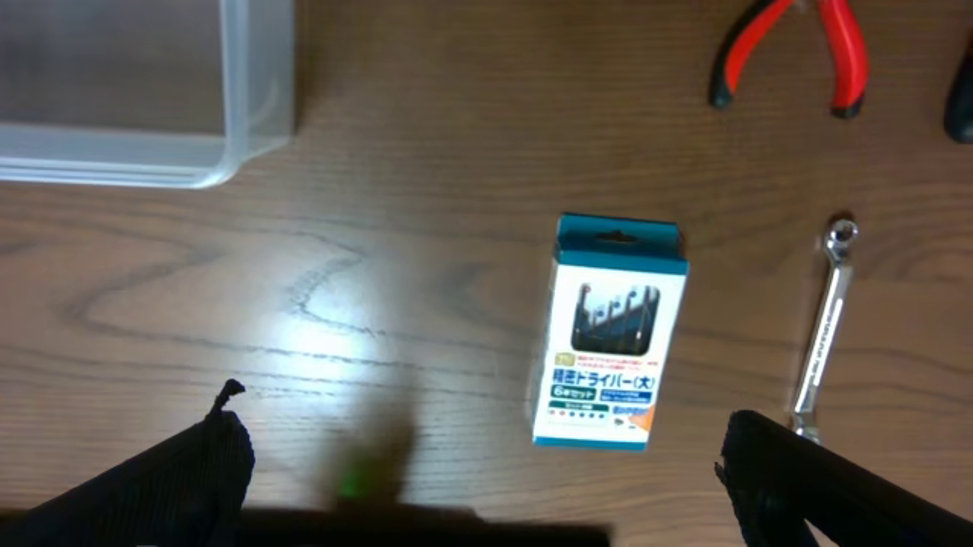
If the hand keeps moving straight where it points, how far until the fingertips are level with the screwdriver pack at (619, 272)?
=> 18.7 cm
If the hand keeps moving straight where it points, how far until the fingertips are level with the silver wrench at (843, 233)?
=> 21.5 cm
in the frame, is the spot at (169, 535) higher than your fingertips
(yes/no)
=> no
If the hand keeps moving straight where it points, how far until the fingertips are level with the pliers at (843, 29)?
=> 22.0 cm
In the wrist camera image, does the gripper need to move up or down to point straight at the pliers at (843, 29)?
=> up
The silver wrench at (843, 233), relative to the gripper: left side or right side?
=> right
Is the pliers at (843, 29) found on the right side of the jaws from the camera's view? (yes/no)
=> yes
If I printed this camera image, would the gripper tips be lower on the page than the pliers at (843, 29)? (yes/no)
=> yes
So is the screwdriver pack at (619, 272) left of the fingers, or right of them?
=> right
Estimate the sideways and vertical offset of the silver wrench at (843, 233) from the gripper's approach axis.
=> right by 22.2 cm, down by 3.3 cm
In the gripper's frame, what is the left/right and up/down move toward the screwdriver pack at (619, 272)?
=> right by 7.8 cm, down by 4.8 cm
